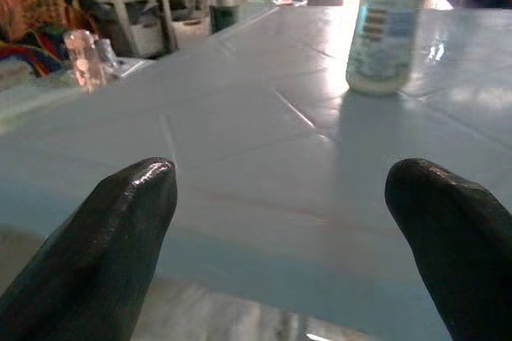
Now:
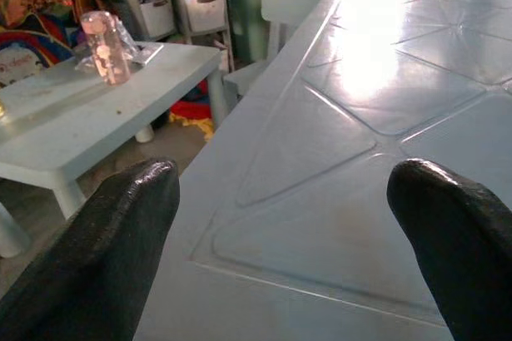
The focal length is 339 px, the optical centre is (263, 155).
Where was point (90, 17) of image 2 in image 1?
[71, 35]
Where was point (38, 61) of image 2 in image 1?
[32, 71]
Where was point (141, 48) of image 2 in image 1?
[121, 63]
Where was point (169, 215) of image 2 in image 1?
on the gripper
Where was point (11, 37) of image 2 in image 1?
[10, 51]
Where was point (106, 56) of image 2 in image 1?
[84, 68]
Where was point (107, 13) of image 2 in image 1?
[87, 32]
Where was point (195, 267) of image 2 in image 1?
[7, 159]
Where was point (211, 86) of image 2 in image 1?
hidden
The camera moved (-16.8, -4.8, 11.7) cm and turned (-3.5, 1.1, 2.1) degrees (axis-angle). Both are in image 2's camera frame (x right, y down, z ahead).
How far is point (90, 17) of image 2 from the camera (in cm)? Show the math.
In image 1: (71, 35)
Lens distortion: small
With the camera's turn undone = (71, 35) rotated by (3.5, -1.1, -2.1) degrees = (53, 17)
Disparity in x = 53 - 90 = -37 px
Pixels from centre = 53 - 263 = -210 px
Depth = (focal length * move right - pixels from centre * move ahead) / disparity = (339 * (-16.8) - (-210) * 11.7) / (-37) = (-5695.2 - (-2457)) / (-37) = -3238.2 / (-37) = 87.5 cm
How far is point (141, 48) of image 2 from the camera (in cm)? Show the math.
In image 1: (121, 63)
Lens distortion: small
With the camera's turn undone = (121, 63) rotated by (3.5, -1.1, -2.1) degrees = (107, 45)
Disparity in x = 107 - 141 = -34 px
Pixels from centre = 107 - 263 = -156 px
Depth = (focal length * move right - pixels from centre * move ahead) / disparity = (339 * (-16.8) - (-156) * 11.7) / (-34) = (-5695.2 - (-1825.2)) / (-34) = -3870 / (-34) = 113.8 cm
